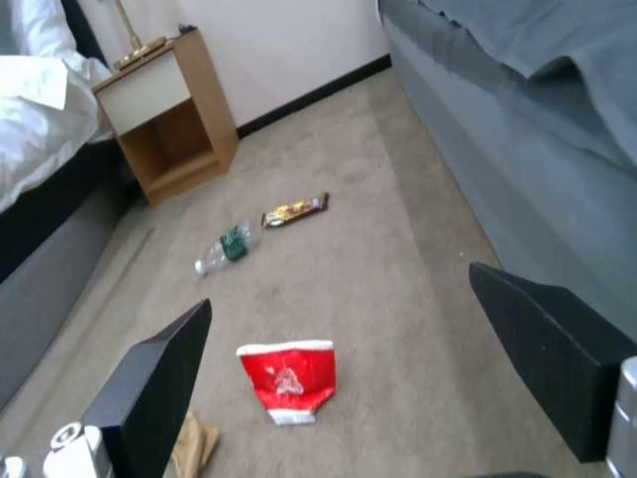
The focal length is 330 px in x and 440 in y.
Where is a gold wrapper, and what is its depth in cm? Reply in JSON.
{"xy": [286, 213], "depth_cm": 94.0}
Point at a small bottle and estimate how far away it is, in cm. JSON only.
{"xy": [239, 239], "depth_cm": 87.5}
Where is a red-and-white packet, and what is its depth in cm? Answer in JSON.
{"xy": [292, 374], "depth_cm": 50.5}
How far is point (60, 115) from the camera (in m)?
1.12
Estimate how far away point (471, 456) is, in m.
0.39
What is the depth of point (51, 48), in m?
1.32
